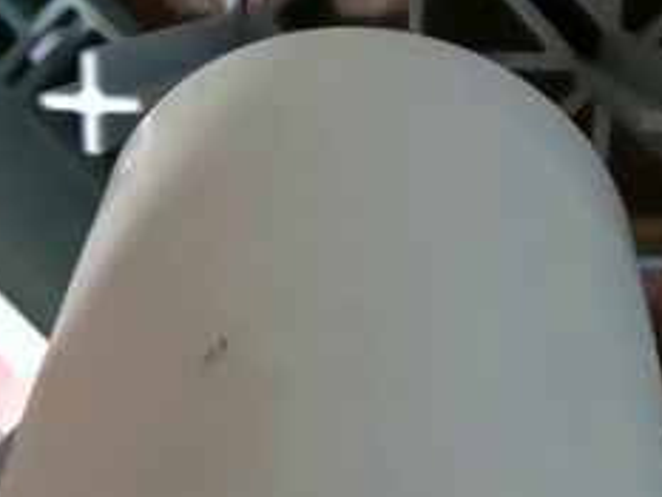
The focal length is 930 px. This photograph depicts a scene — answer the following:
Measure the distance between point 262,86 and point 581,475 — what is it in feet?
0.168

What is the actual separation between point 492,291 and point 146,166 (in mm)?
41

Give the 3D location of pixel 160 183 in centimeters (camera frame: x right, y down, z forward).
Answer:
(-1.8, -0.7, 9.6)

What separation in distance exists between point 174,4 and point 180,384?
0.461ft

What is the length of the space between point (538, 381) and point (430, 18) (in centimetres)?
12.4

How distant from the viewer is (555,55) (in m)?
0.179

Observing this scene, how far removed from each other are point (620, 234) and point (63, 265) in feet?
0.354

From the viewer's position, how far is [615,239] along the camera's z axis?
0.328ft

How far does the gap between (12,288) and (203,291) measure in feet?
0.291

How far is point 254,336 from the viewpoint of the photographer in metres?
0.078

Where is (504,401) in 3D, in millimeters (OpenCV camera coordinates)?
(14, 12, 76)

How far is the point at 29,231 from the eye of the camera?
0.171m

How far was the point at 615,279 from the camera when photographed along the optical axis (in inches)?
3.77

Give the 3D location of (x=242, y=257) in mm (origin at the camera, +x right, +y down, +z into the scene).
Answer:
(-8, 1, 84)

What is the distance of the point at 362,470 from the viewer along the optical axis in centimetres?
7.0

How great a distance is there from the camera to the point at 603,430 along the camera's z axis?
0.262 feet

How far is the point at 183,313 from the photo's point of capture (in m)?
0.082

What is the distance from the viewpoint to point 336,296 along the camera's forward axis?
0.080m
